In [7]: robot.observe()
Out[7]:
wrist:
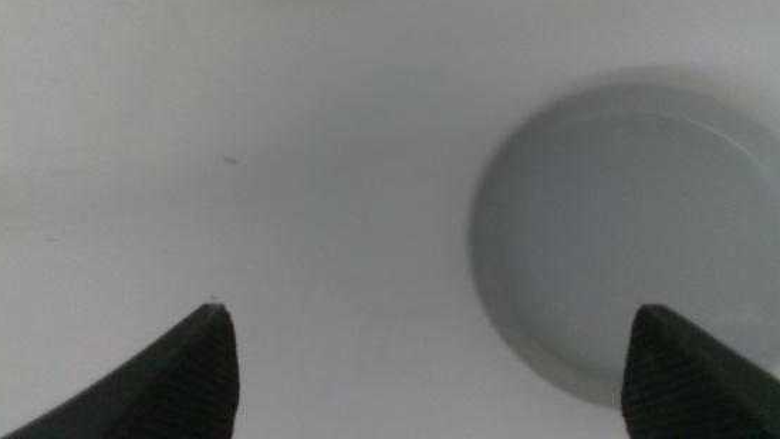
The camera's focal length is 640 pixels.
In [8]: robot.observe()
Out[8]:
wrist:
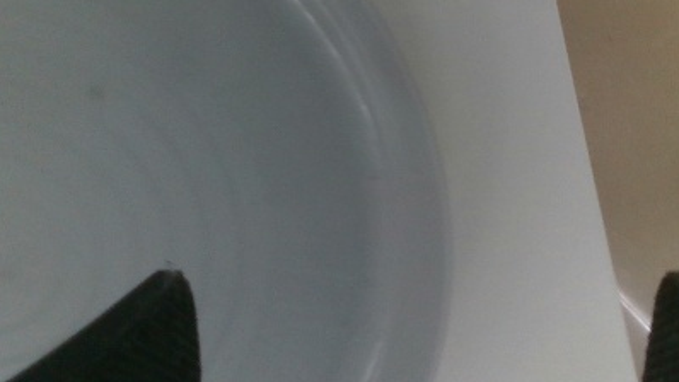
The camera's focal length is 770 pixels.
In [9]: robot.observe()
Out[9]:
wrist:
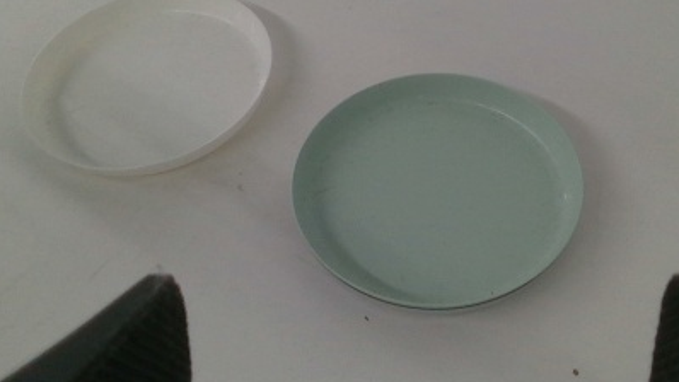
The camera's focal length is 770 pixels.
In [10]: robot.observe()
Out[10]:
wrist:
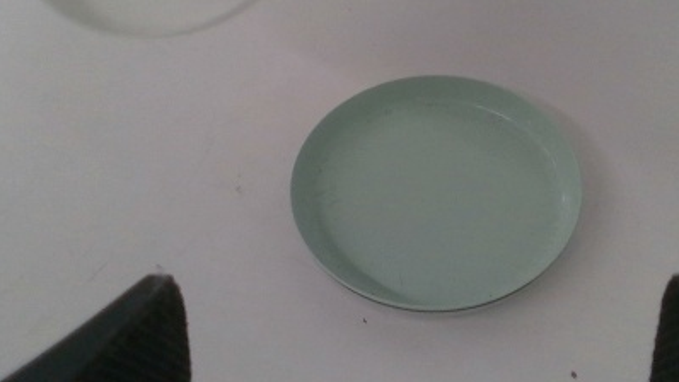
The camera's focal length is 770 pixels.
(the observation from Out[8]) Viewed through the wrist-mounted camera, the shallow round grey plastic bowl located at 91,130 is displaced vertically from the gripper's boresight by 0.5 inches up.
